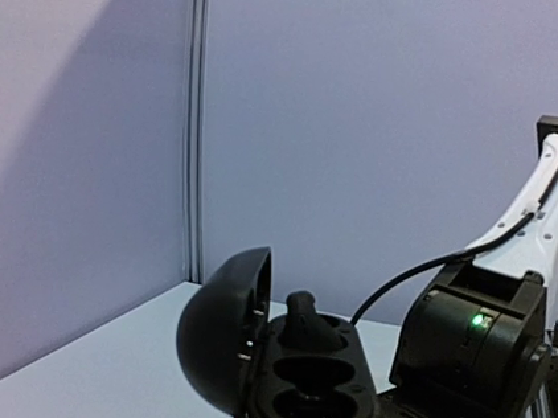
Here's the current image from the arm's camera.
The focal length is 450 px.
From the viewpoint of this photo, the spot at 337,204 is 88 centimeters away.
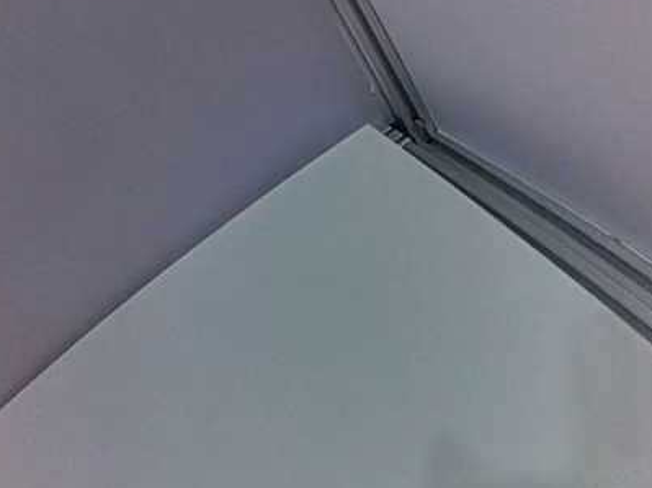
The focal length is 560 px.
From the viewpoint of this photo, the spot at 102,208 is 55 centimeters away.
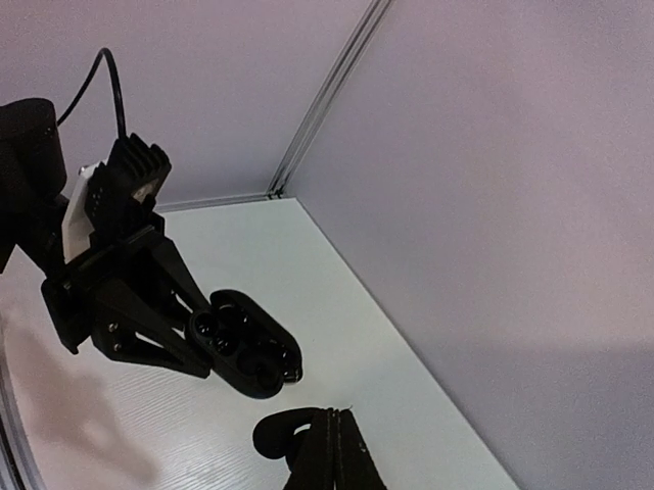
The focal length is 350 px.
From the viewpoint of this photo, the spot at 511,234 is 54 centimeters away.
